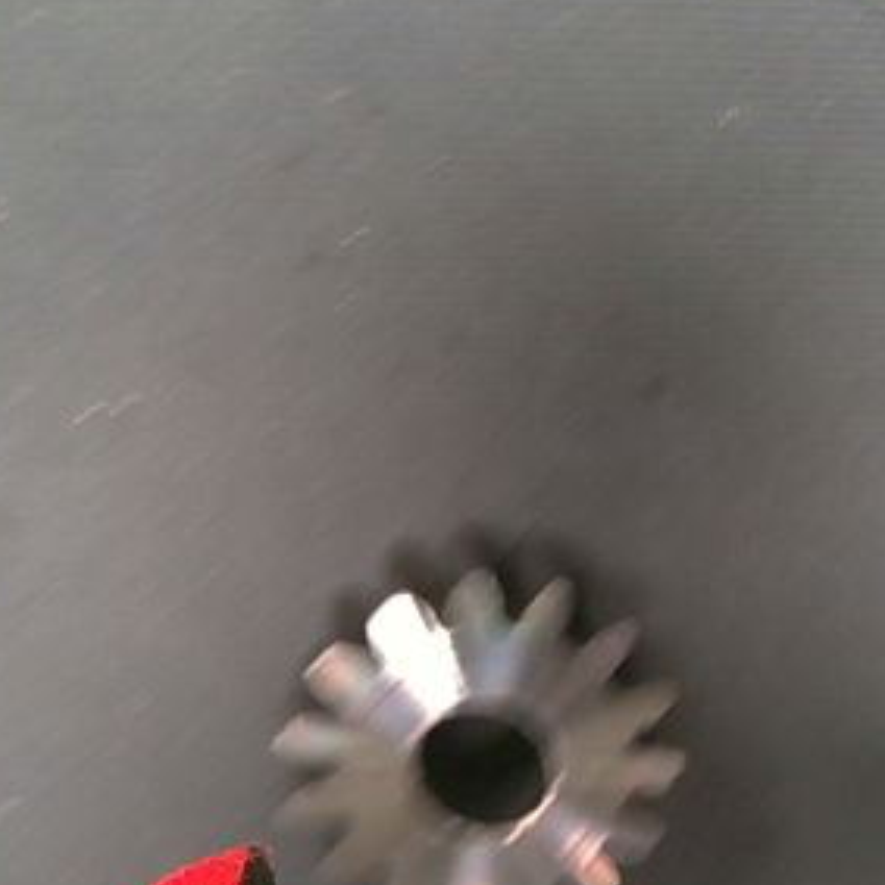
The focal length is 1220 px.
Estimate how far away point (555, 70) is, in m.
0.129
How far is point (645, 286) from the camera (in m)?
0.136
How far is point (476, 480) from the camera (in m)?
0.140
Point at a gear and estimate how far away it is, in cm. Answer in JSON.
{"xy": [486, 770], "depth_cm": 13.1}
